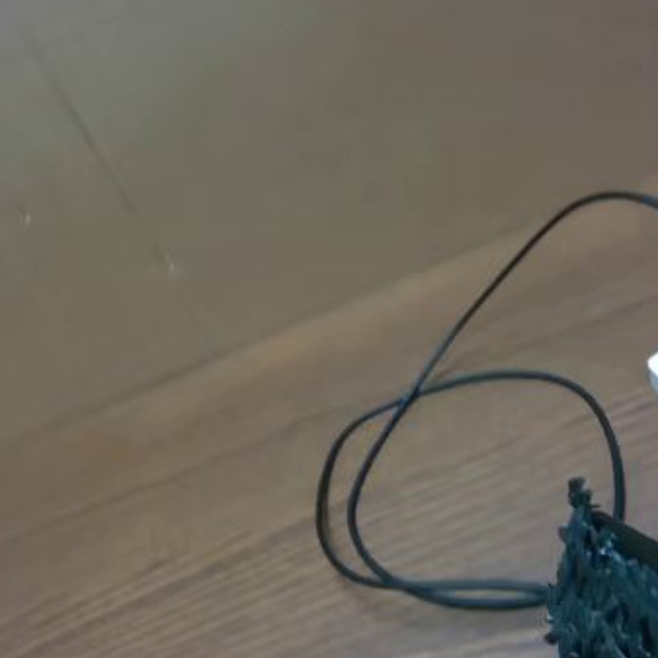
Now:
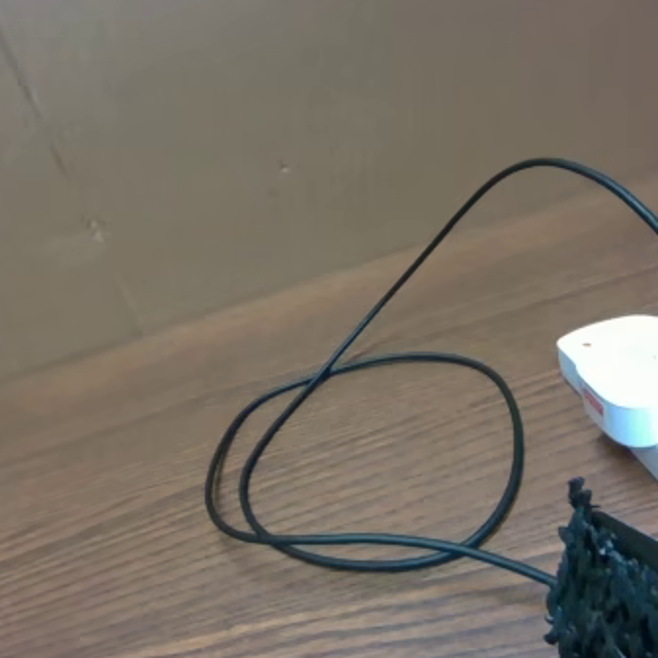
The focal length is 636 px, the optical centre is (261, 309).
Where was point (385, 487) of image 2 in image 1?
[490, 518]
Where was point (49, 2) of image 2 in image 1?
[105, 56]
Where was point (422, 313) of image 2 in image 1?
[503, 322]
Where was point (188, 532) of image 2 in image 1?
[305, 568]
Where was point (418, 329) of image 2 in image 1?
[501, 341]
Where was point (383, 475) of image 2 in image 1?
[486, 506]
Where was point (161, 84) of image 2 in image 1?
[219, 119]
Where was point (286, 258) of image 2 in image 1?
[357, 268]
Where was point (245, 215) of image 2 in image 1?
[313, 232]
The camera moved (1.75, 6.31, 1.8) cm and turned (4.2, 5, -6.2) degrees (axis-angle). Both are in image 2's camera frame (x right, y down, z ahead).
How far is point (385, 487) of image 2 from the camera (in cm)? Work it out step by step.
Same point in image 1: (490, 518)
Lens distortion: small
With the camera's turn undone = (490, 518) rotated by (-4.2, -5, 6.2) degrees = (408, 586)
Shift in y = 586 − 487 = 99 px
Pixels from centre = 586 − 309 = 277 px
Depth = (focal length × move down − pixels from centre × move ahead) ÷ shift = (636 × 6.31 − 277 × 1.8) ÷ 99 = (4013.16 − 498.6) ÷ 99 = 3514.56 ÷ 99 = 35.5 cm
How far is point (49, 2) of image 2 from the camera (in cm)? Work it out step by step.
Same point in image 1: (105, 56)
Lens distortion: small
With the camera's turn undone = (105, 56) rotated by (-4.2, -5, 6.2) degrees = (76, 85)
Shift in y = 85 − 2 = 83 px
Pixels from centre = 85 − 309 = -224 px
Depth = (focal length × move down − pixels from centre × move ahead) ÷ shift = (636 × 6.31 − (-224) × 1.8) ÷ 83 = (4013.16 − (-403.2)) ÷ 83 = 4416.36 ÷ 83 = 53.2 cm
